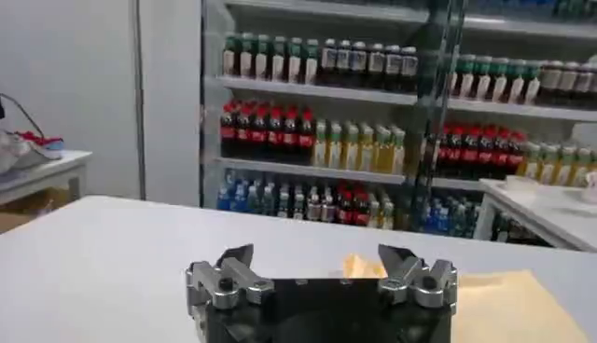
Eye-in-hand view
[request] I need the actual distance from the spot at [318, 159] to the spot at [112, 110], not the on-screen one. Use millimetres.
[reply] Around 1441 millimetres, point to point.
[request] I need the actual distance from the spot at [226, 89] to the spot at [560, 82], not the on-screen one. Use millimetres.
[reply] Around 1551 millimetres, point to point.
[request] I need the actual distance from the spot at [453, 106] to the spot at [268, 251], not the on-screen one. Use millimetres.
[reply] Around 1142 millimetres, point to point.
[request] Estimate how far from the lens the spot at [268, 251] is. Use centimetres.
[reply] It's 55.3 centimetres away.
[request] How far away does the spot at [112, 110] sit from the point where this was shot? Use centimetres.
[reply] 195.9 centimetres from the camera.
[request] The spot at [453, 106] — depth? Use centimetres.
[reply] I'd say 132.3 centimetres.
